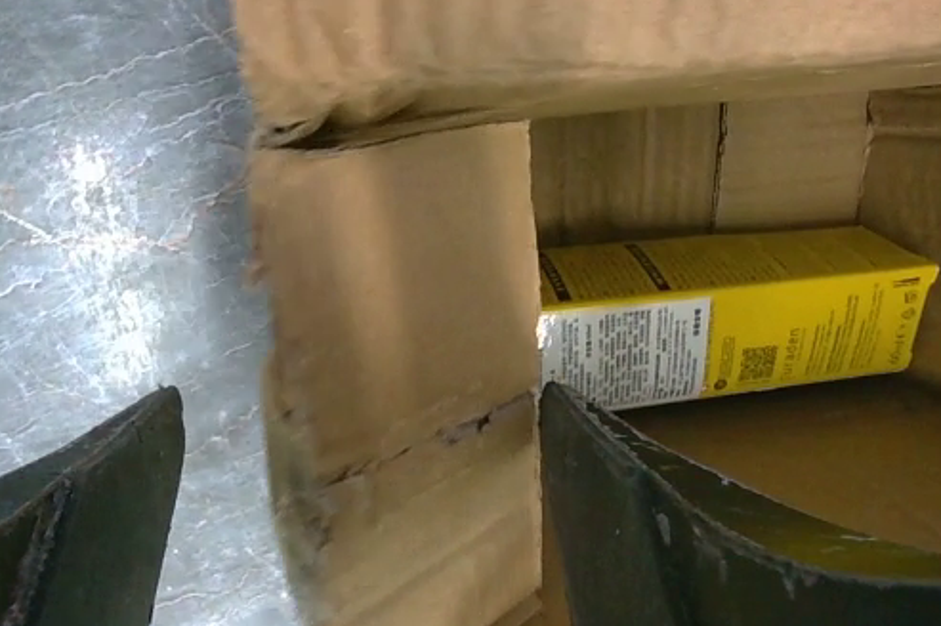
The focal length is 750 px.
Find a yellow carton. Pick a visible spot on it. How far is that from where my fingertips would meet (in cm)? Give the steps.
Where the fingertips would meet: pixel (358, 411), depth: about 14.9 cm
Yellow carton: pixel (709, 315), depth: about 21.8 cm
Forward = object depth - fingertip depth = 21.8 - 14.9 = 6.9 cm
Right of the fingertips: about 10.1 cm
Down from the fingertips: about -1.9 cm
Distance = sqrt(forward^2 + right^2 + down^2) = sqrt(6.9^2 + 10.1^2 + (-1.9)^2) = 12.4 cm
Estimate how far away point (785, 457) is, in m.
0.207
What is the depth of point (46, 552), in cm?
8.6
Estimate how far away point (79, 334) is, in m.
0.235
